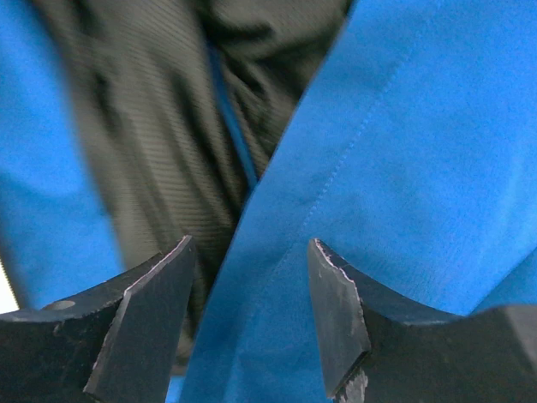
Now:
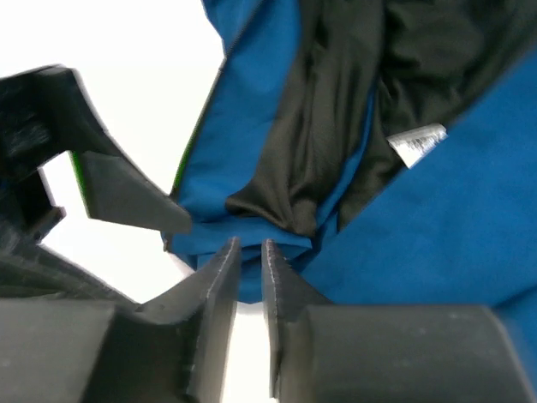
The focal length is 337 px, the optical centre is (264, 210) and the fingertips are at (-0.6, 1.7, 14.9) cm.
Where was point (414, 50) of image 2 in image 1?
[255, 6]
